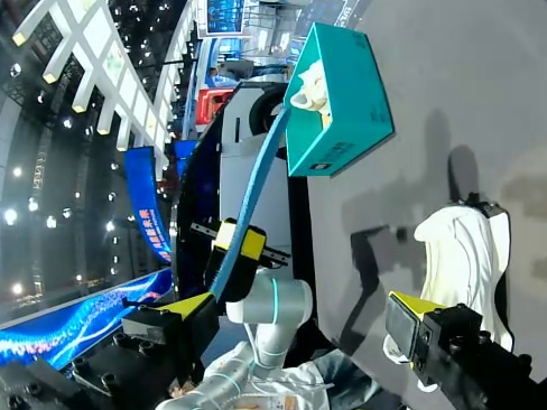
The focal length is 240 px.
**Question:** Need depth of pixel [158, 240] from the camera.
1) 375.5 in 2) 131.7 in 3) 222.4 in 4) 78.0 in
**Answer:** 3)

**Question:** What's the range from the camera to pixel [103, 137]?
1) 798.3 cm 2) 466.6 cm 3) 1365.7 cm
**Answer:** 2)

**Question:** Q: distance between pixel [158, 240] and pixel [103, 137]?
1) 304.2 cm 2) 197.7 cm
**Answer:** 1)

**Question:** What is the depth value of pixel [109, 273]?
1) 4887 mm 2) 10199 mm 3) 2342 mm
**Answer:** 1)

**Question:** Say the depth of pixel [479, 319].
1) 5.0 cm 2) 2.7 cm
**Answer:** 1)

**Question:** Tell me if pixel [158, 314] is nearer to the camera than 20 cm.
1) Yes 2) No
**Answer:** 1)

